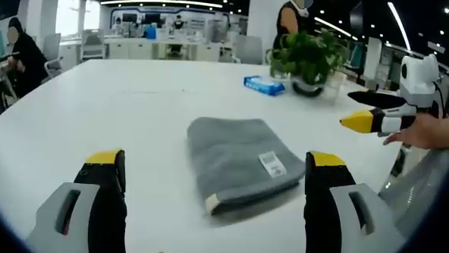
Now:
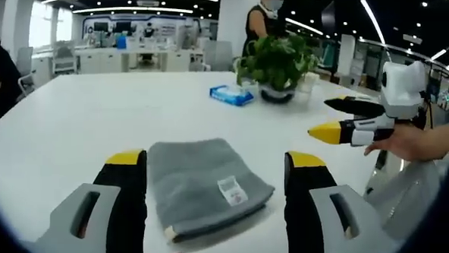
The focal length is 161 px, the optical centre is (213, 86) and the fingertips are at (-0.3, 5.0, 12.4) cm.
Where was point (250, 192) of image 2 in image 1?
[288, 167]
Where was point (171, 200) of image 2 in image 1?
[213, 170]
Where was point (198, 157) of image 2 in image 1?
[240, 133]
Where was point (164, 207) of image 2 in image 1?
[205, 178]
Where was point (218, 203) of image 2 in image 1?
[260, 174]
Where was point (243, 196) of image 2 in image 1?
[283, 169]
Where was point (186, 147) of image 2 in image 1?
[229, 123]
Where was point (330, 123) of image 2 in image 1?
[361, 111]
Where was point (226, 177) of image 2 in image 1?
[266, 152]
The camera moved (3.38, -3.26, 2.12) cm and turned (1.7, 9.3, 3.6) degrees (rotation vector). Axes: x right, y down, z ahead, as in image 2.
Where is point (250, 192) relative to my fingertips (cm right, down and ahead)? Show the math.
In image 1: (288, 167)
Lens distortion: too large to triangulate
Estimated depth ≈ 19.4 cm
Right of the camera ≈ 5.4 cm
Down from the camera ≈ 15.6 cm
From the fingertips = (right, down, depth) − fingertips = (5.4, 15.6, 19.4) − (-0.3, 5.0, 12.4) = (5.7, 10.6, 7.0) cm
If I closed now, would that point be between the fingertips? no
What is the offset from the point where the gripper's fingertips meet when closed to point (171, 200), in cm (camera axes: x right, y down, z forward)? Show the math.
In image 1: (213, 170)
Lens distortion: too large to triangulate
Estimated depth ≈ 17.0 cm
Right of the camera ≈ -5.7 cm
Down from the camera ≈ 15.2 cm
From the fingertips = (right, down, depth) − fingertips = (-5.7, 15.2, 17.0) − (-0.3, 5.0, 12.4) = (-5.4, 10.2, 4.6) cm
If I closed now, would that point be between the fingertips? no
